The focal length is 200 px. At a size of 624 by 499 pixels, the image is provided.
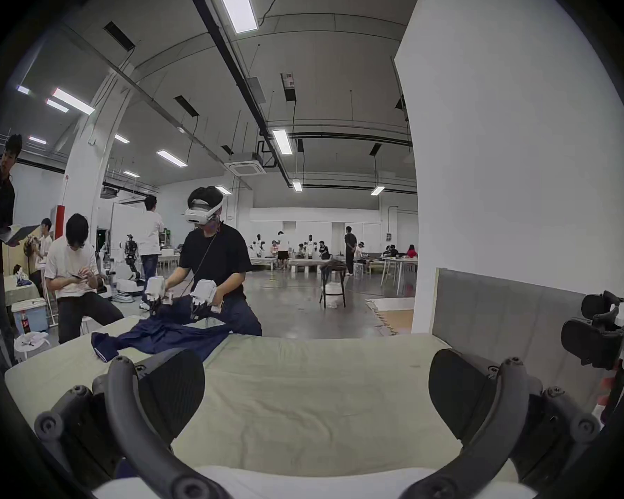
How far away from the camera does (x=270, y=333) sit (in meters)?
2.121

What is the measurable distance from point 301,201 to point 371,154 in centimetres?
398.0

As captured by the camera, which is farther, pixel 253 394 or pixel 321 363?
pixel 321 363

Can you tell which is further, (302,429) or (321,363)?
(321,363)

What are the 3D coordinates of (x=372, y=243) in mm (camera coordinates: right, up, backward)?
(2893, 280, -9231)

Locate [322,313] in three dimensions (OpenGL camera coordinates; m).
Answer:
(0.157, -0.949, -2.826)

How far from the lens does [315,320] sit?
8.321ft

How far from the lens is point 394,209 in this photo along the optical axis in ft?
30.560

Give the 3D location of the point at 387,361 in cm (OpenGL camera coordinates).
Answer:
(32.2, -47.5, -72.0)

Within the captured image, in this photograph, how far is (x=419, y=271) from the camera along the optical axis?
4.601ft

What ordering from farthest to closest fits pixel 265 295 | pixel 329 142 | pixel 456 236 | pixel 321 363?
pixel 329 142 → pixel 265 295 → pixel 456 236 → pixel 321 363

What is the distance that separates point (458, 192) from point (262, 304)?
3178 millimetres

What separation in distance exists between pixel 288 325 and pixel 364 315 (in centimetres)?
110.4

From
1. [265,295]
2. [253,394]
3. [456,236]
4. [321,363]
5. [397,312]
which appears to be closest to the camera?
[253,394]

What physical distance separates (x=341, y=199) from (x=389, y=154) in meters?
3.192

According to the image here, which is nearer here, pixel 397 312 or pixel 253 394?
pixel 253 394

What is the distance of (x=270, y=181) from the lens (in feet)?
30.429

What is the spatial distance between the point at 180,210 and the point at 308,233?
7471 millimetres

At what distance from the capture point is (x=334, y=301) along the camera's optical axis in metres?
3.073

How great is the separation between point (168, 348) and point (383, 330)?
213.0 centimetres

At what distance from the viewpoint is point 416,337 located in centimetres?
92.4

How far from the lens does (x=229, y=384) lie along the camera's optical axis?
1.773 ft

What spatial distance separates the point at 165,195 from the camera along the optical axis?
956.1 centimetres
